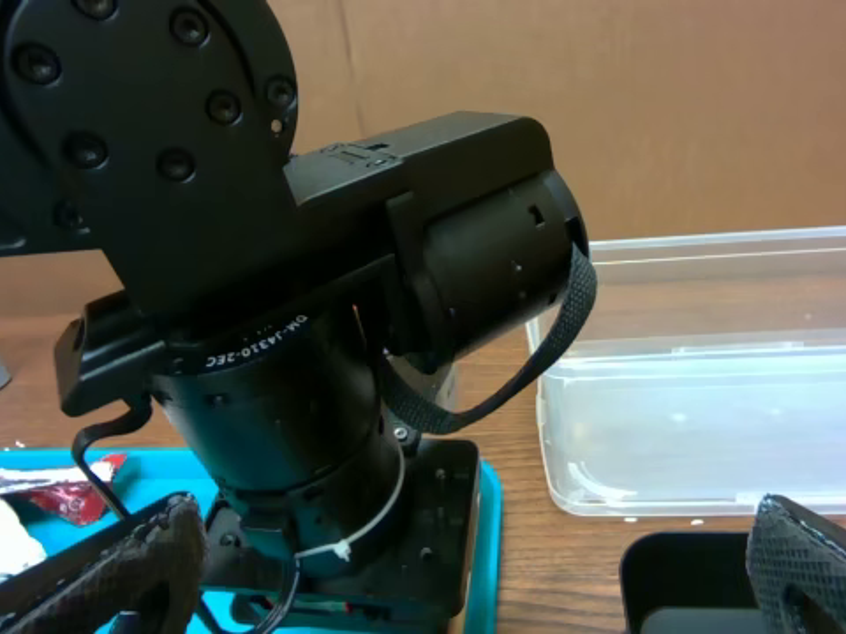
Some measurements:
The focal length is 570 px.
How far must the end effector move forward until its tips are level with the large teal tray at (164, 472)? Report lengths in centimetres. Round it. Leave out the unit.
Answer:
24
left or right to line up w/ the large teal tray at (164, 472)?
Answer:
left
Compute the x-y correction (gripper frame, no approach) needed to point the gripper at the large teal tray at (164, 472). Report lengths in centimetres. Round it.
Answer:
left: 22, then down: 19
